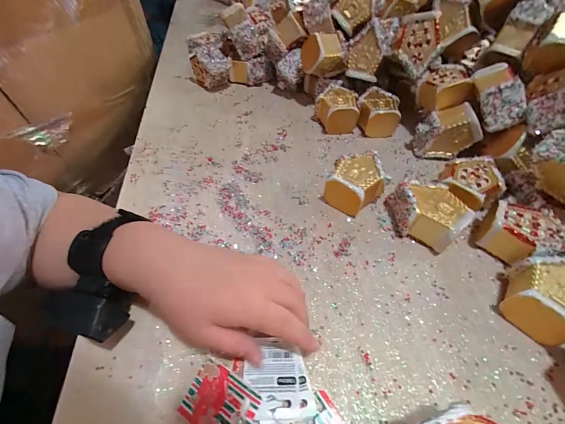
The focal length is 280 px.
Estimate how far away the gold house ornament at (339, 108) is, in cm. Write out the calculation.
Endpoints: (336, 83), (336, 134)
Actual span ≈ 8.3 cm
Span in pixels = 134 - 83 = 51 px
Depth = focal length · actual span / span in pixels = 280 · 8.3 / 51 = 45.6 cm
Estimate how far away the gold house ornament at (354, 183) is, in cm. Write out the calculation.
Endpoints: (354, 155), (354, 216)
Actual span ≈ 7.8 cm
Span in pixels = 216 - 155 = 61 px
Depth = focal length · actual span / span in pixels = 280 · 7.8 / 61 = 35.8 cm
